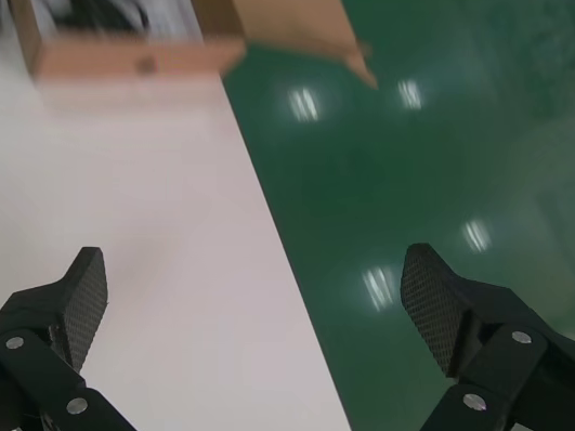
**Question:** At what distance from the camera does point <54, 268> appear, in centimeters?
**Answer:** 32.1

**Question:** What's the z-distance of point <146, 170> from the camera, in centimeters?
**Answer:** 39.4

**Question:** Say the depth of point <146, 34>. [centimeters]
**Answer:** 40.1

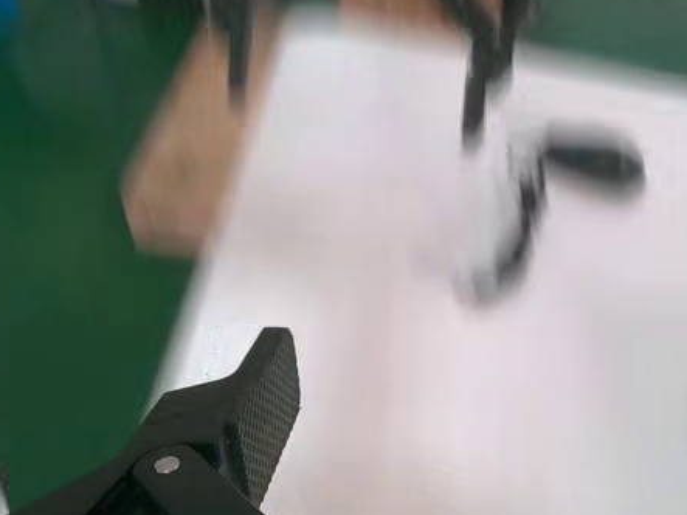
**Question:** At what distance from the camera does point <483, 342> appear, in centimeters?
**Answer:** 48.9

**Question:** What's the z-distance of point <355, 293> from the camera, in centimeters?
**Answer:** 50.3

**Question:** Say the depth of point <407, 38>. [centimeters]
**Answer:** 74.2

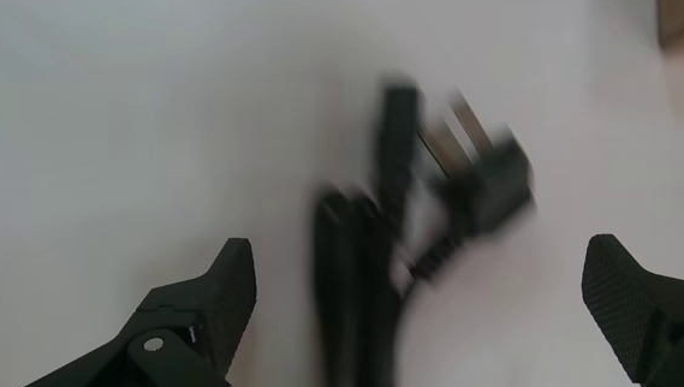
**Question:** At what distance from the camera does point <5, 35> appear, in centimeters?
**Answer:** 17.3

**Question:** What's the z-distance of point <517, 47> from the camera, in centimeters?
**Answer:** 23.4

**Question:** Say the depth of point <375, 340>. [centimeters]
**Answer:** 18.1

